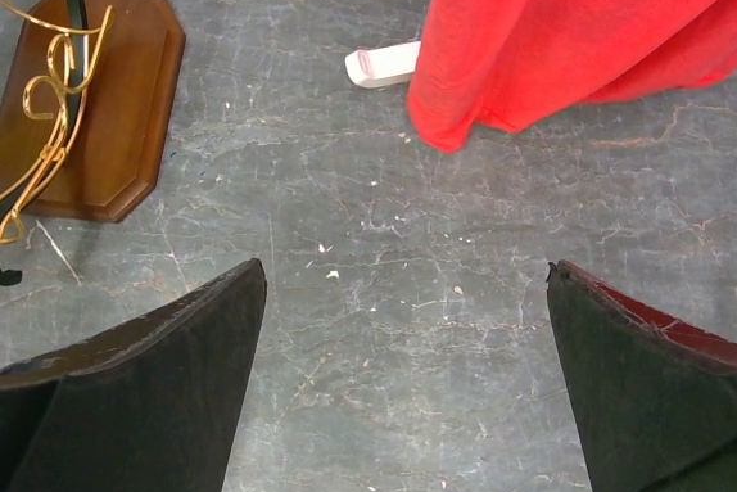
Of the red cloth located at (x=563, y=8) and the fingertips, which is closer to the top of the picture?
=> The red cloth located at (x=563, y=8).
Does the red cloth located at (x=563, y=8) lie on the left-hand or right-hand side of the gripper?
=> Right.
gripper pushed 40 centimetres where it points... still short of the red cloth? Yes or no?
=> No.
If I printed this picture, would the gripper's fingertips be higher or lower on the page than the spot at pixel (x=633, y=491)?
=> Higher.
